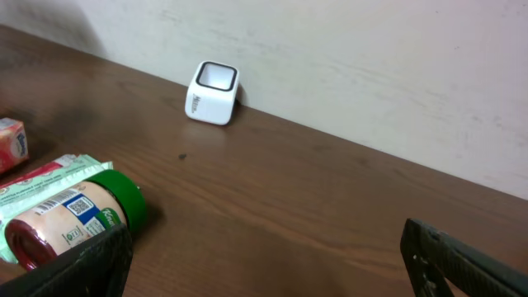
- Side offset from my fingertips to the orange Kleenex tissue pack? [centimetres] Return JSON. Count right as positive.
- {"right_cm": -27}
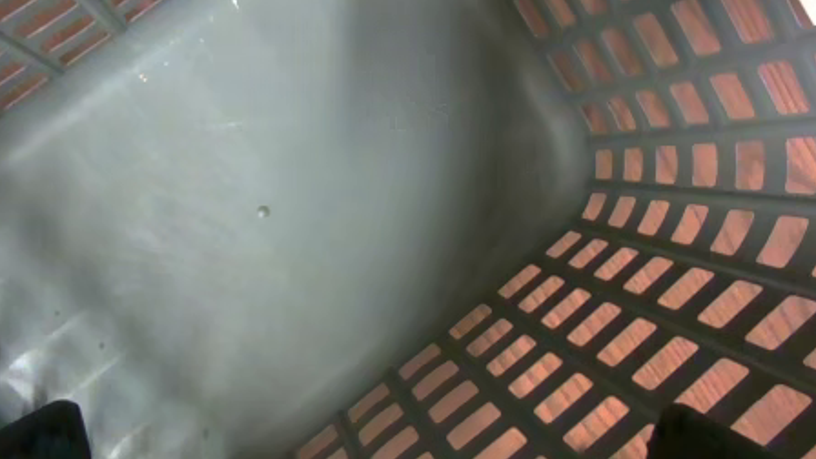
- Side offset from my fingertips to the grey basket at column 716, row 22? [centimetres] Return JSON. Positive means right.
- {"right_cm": 15}
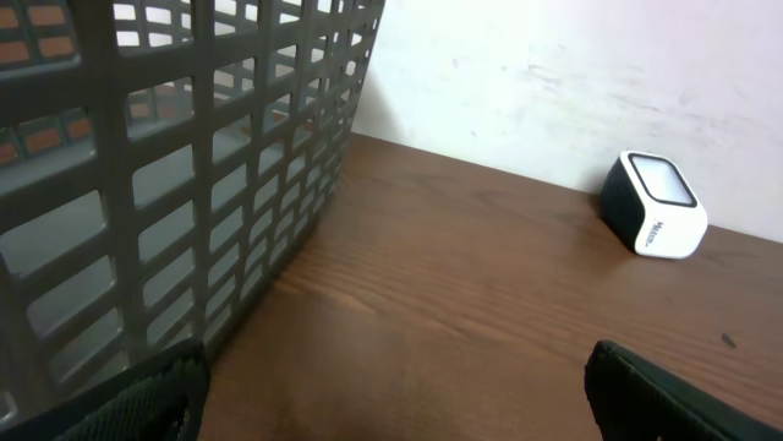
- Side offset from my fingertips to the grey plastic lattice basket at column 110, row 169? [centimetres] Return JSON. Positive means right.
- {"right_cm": -8}
